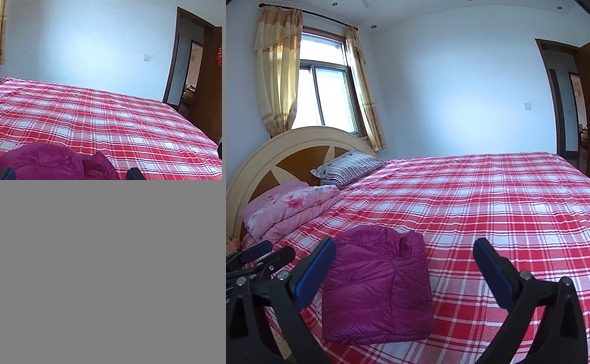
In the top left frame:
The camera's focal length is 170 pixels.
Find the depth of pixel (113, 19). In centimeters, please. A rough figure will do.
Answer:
Roughly 231 cm
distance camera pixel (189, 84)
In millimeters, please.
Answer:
Roughly 4546 mm
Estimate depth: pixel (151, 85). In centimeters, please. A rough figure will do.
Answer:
Roughly 261 cm
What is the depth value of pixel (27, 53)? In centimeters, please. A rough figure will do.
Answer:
Roughly 217 cm
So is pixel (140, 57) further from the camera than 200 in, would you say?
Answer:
No
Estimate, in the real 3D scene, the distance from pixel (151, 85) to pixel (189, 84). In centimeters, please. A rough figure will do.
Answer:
Roughly 255 cm
